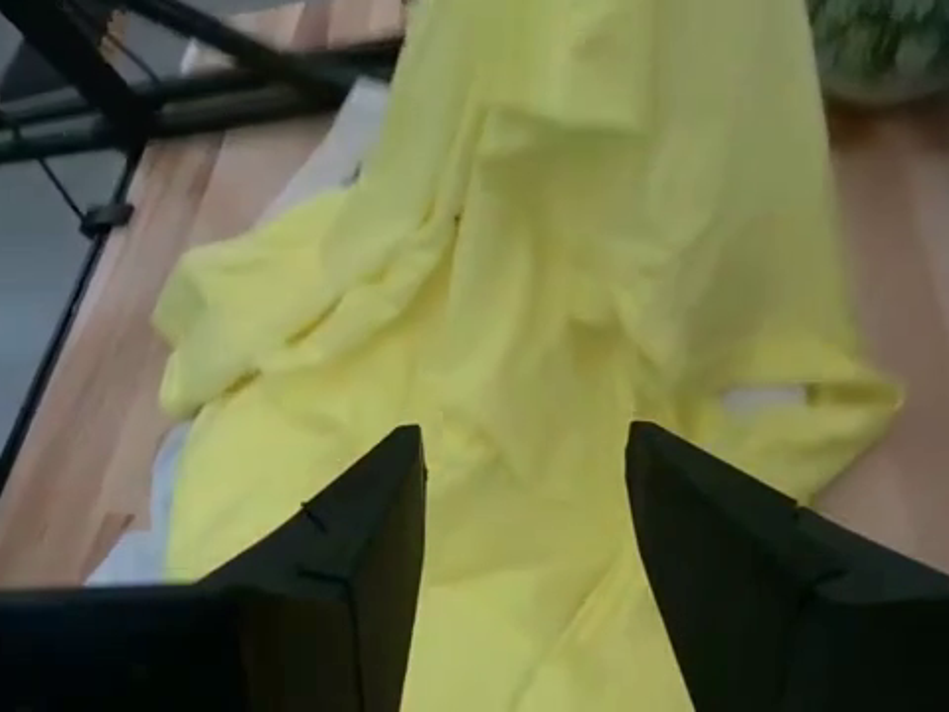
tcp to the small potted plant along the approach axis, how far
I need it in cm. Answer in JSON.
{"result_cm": 31.1}
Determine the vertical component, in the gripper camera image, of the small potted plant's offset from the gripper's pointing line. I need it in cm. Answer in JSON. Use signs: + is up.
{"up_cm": 9.4}
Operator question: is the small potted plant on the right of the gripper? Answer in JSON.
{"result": true}
